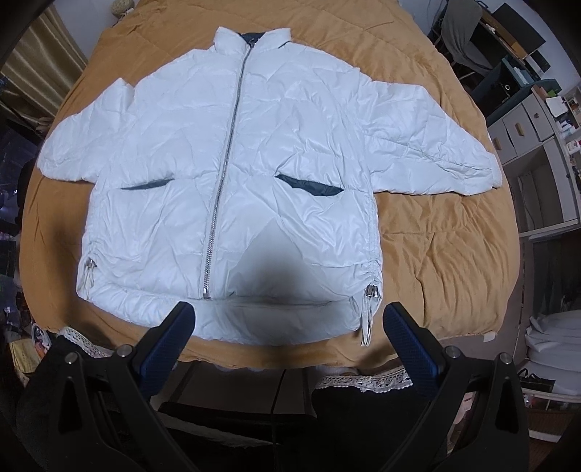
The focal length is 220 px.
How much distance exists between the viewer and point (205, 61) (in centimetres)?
37.1

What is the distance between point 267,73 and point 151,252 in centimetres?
42.1

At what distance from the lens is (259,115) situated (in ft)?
1.21

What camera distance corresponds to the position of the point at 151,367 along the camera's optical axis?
6.1 centimetres

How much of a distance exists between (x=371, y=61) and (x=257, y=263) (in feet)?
1.97

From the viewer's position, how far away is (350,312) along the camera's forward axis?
10.84 inches

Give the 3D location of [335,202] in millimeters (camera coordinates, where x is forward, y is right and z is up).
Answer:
(341, 71, 59)

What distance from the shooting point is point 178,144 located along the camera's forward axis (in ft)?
1.14

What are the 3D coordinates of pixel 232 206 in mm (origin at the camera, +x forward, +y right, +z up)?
(335, -87, 52)

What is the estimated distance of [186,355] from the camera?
325mm

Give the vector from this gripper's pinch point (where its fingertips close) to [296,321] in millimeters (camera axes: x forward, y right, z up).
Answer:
(145, 7, -68)

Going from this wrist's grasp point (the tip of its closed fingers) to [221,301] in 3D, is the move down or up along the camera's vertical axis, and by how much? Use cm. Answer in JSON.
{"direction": "down", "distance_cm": 4.8}

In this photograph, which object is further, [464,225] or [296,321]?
[464,225]

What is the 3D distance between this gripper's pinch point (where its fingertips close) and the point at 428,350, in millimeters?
82

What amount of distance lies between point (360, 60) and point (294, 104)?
293 mm

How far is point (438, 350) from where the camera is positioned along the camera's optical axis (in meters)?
0.06

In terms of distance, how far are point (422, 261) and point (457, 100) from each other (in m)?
0.52

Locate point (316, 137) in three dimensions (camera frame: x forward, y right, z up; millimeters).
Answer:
(360, 47, 179)

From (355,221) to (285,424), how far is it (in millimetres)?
437

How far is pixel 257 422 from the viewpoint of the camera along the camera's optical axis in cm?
35.8

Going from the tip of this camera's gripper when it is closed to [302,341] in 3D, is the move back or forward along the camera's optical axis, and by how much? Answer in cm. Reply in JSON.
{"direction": "forward", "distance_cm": 14.3}

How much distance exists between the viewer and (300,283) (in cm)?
29.6

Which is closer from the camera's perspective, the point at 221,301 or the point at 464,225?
the point at 221,301

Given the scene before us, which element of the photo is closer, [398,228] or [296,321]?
[296,321]
